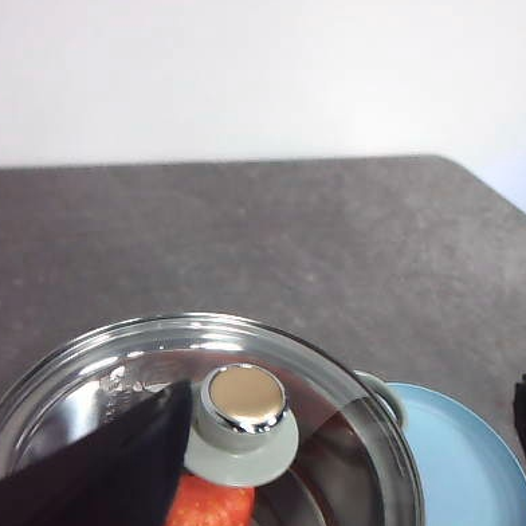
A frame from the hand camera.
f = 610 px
What's the remaining forward stroke to the lid near (337, 522)?
a) 32.8cm
b) 50.5cm
c) 21.3cm
c
Please state the horizontal and vertical adjustment that aligns the gripper's axis with the lid near (337, 522).
a) left 1.2cm, up 22.9cm
b) left 1.2cm, down 22.9cm
b
